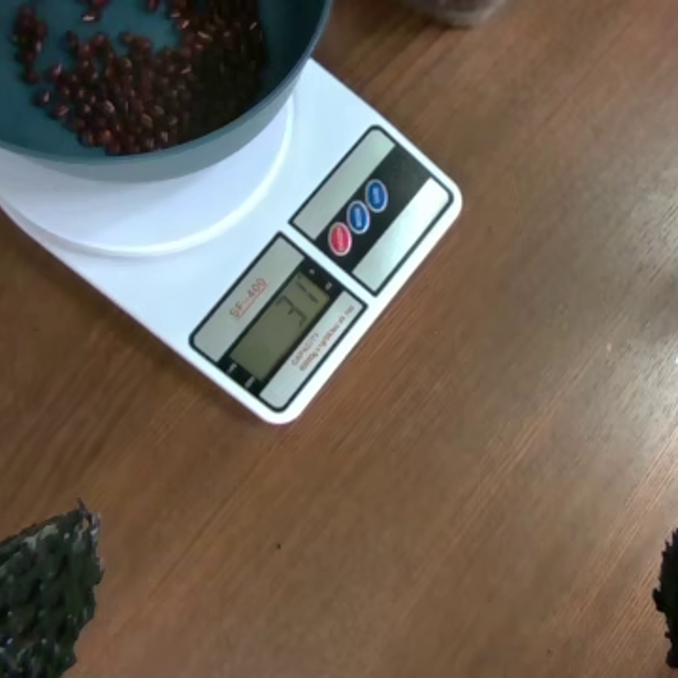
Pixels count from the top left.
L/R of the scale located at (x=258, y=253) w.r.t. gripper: left
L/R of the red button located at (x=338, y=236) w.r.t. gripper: left
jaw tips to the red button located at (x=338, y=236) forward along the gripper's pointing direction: 220 millimeters
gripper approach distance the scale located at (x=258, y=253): 207 millimeters
